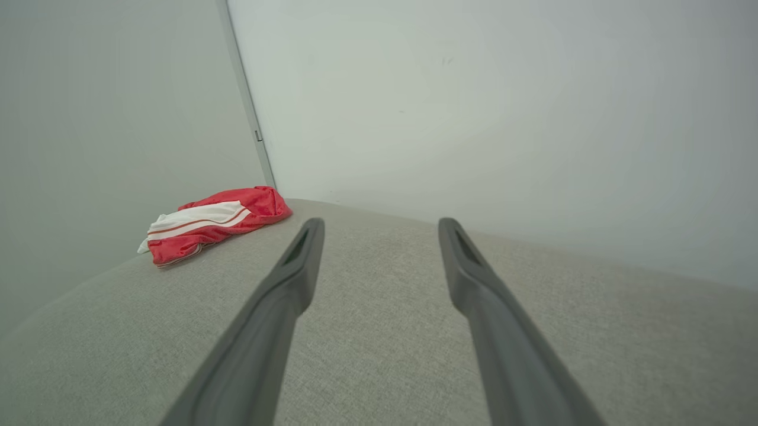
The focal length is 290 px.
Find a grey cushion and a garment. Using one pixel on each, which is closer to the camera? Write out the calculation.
Grey cushion: pixel (651, 333), depth ≈ 23.7 cm
Garment: pixel (243, 209), depth ≈ 50.5 cm
Comparison: 23.7 < 50.5
Closer: grey cushion
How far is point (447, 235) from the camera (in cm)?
9.6
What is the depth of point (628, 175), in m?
0.45
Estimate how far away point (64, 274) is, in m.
0.59
